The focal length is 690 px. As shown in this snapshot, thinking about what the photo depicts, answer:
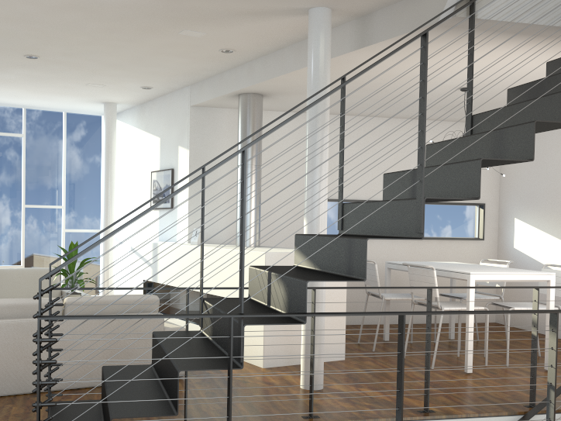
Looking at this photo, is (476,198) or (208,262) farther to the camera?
(208,262)

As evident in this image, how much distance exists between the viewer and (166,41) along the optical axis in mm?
5193

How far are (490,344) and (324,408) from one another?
2896mm

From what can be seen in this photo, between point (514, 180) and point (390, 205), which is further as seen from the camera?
point (514, 180)

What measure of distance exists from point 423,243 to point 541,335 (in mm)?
1494

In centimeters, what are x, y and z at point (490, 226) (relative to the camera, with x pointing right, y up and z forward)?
(231, -18, 775)

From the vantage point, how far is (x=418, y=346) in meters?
6.07

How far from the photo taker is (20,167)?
8277 mm

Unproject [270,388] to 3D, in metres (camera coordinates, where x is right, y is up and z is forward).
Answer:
(-0.07, -1.13, 4.32)

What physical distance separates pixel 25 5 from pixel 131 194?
13.0 ft

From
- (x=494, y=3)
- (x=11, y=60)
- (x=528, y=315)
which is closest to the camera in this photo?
(x=494, y=3)

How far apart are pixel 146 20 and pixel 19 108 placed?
4.28 meters

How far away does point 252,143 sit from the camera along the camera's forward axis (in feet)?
8.50

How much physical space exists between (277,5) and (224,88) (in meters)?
1.94

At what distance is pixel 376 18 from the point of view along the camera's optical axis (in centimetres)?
445

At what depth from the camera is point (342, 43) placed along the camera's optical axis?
4741mm

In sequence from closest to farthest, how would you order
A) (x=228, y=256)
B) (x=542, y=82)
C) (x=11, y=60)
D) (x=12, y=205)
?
(x=542, y=82)
(x=228, y=256)
(x=11, y=60)
(x=12, y=205)

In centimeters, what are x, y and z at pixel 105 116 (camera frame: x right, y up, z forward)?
(-200, 107, 783)

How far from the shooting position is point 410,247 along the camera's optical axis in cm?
748

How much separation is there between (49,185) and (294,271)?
613 cm

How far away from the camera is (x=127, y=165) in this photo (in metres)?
8.28

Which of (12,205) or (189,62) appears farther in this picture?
(12,205)

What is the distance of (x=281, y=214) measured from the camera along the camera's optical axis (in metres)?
7.07
